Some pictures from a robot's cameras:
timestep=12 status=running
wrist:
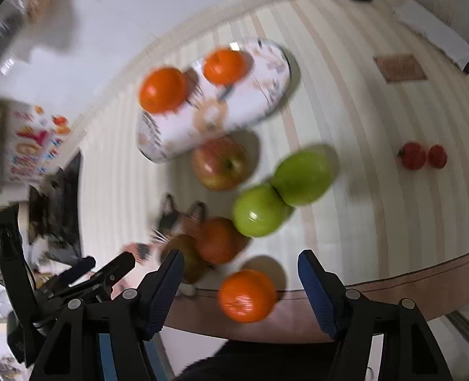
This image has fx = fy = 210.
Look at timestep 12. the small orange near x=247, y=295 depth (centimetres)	19.1
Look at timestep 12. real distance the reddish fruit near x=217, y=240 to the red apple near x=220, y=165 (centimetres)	7.8
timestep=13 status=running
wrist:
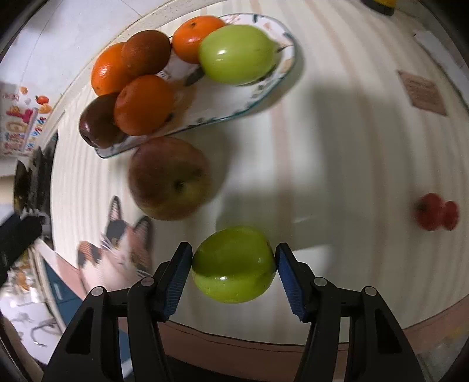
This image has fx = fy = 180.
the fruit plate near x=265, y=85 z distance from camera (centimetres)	12.3
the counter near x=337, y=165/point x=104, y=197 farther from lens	point x=104, y=197
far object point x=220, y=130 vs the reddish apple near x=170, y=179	point x=220, y=130
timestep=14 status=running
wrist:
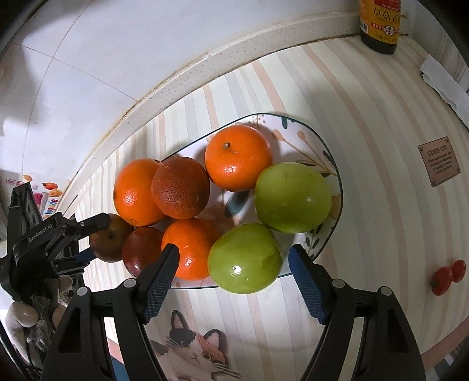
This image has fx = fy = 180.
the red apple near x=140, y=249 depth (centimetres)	16.6
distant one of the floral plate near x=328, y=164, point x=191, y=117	point x=191, y=117
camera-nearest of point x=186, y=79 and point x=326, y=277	point x=326, y=277
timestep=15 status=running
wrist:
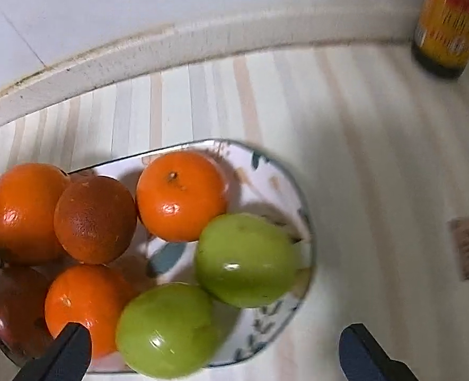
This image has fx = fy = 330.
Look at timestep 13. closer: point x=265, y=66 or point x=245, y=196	point x=265, y=66
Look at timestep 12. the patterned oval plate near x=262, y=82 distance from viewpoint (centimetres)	25.2
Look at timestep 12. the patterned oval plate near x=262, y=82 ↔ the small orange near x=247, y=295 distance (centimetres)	26.0
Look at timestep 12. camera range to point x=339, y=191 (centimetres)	20.2
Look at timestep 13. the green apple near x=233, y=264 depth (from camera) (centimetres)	9.6
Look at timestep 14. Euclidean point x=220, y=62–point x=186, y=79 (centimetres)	5.7
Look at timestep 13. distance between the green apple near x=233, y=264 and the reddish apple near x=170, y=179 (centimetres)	6.4
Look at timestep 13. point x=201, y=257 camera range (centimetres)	10.3
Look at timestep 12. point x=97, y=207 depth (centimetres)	43.6
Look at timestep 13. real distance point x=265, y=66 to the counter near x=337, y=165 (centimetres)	9.0
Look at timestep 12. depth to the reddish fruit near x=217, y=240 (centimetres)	21.4
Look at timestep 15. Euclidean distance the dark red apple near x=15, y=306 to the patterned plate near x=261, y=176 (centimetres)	19.0
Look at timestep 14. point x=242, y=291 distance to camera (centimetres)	11.8
